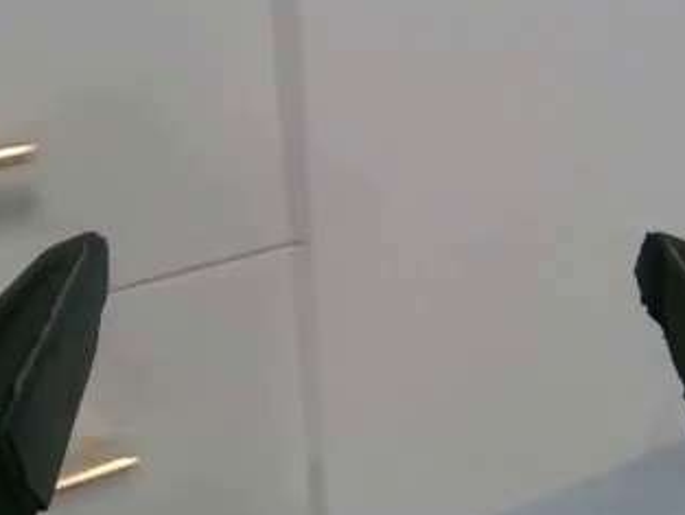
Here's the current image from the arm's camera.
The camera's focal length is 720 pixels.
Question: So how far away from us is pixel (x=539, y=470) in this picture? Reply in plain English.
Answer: Pixel (x=539, y=470) is at a depth of 74.7 centimeters.

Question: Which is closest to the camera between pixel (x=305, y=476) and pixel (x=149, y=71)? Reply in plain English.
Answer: Looking at pixel (x=305, y=476) and pixel (x=149, y=71), the camera sits closer to pixel (x=149, y=71).

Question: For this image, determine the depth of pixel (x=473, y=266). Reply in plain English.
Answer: From the lens, pixel (x=473, y=266) is about 50.1 centimeters away.

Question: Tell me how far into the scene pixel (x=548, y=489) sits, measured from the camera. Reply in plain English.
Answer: Pixel (x=548, y=489) has a depth from the camera of 79.0 centimeters.

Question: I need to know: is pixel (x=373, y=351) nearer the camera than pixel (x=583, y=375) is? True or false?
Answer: True

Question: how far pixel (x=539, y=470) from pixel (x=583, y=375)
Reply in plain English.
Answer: The estimated distance from pixel (x=583, y=375) to pixel (x=539, y=470) is 14.4 centimeters.

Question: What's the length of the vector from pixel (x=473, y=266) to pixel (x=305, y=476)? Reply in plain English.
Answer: From pixel (x=473, y=266) to pixel (x=305, y=476) it is 21.9 centimeters.

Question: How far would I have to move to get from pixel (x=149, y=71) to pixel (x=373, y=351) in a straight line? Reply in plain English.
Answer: Measured in 3D, the distance from pixel (x=149, y=71) to pixel (x=373, y=351) is 26.5 centimeters.

